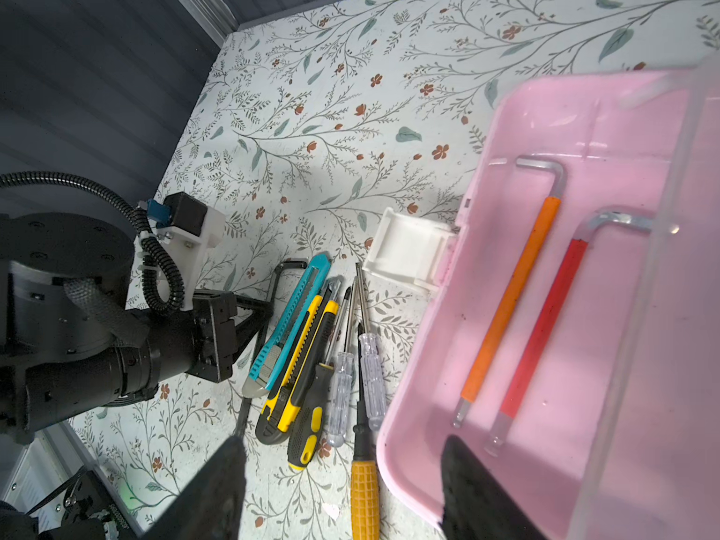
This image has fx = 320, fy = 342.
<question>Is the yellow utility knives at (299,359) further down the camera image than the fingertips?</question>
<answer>no</answer>
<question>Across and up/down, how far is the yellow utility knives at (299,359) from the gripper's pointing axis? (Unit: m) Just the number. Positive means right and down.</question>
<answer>-0.041, +0.124</answer>
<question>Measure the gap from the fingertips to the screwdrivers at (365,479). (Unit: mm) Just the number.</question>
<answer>178</answer>
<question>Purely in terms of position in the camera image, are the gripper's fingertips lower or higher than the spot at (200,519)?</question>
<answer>higher</answer>
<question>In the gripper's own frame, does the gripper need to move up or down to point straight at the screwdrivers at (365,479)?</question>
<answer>down</answer>
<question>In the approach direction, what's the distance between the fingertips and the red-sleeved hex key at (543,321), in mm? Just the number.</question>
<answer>123</answer>
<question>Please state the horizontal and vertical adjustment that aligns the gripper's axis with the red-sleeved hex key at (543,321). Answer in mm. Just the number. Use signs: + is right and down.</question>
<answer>+144, +42</answer>
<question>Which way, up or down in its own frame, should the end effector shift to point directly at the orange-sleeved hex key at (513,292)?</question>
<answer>down</answer>
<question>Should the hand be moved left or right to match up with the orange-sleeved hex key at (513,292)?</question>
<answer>right</answer>
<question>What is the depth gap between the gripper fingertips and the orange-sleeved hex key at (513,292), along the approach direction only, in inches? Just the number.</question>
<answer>5.6</answer>
